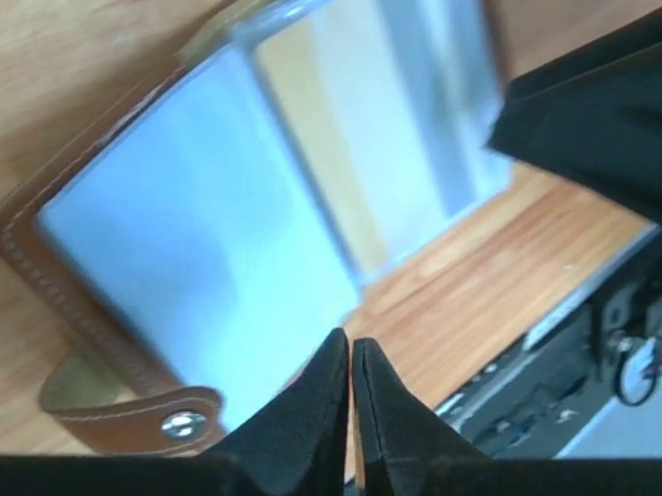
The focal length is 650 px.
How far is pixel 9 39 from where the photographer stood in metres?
0.132

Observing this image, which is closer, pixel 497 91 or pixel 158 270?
pixel 158 270

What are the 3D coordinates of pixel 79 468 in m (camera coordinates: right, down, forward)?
(-0.013, 0.012, 0.034)

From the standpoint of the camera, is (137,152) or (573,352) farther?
(573,352)

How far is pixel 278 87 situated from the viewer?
0.163m

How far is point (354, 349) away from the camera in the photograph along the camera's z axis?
0.132m

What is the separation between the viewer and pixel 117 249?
0.490ft

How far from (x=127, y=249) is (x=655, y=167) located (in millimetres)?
137

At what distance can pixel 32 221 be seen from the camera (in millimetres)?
138

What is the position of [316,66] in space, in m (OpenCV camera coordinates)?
(-0.004, -0.047, 0.168)

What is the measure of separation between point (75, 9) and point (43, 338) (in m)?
0.078

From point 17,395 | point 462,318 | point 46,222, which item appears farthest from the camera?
point 462,318

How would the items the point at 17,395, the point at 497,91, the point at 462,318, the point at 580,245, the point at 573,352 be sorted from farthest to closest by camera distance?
the point at 573,352 → the point at 580,245 → the point at 462,318 → the point at 497,91 → the point at 17,395

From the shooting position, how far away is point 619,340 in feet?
1.158

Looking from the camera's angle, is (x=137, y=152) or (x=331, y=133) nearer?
(x=137, y=152)

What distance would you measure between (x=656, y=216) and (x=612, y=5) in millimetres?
120

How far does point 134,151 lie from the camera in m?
0.145

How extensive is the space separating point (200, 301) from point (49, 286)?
37 mm

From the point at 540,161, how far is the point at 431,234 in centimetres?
5.0

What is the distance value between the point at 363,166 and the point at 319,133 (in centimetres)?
2.0

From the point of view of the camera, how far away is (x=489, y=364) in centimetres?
29.9

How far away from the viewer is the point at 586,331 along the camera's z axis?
1.146 ft

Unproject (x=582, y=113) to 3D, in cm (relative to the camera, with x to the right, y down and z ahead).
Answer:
(6.7, -3.6, 16.9)
